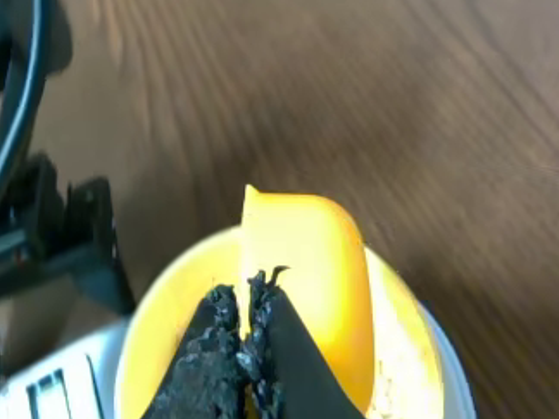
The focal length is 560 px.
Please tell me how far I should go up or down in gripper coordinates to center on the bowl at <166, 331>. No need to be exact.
The gripper should go 4 in down.
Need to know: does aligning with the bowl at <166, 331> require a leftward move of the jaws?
Yep.
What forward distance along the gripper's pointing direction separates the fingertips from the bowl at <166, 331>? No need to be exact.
It's 4 in.
